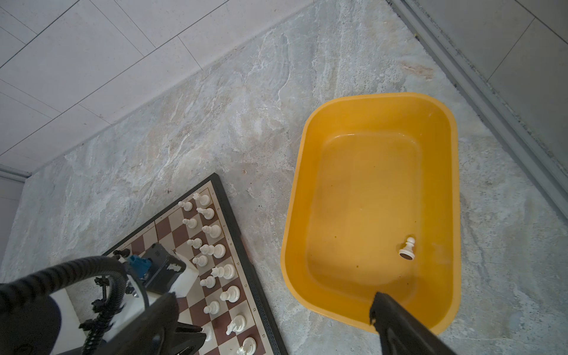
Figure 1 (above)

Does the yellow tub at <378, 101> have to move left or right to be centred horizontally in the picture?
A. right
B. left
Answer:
B
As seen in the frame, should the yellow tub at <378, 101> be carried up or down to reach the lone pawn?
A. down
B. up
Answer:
A
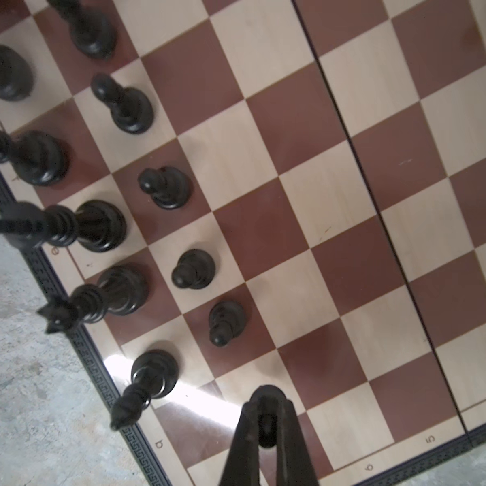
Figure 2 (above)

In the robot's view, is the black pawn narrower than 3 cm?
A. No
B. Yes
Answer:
B
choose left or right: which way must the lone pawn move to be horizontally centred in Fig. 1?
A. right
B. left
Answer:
B
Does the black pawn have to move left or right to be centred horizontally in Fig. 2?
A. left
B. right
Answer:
B
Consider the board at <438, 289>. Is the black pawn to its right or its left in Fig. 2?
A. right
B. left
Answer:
B
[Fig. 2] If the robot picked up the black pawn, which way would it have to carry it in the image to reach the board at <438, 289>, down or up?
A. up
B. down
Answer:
B
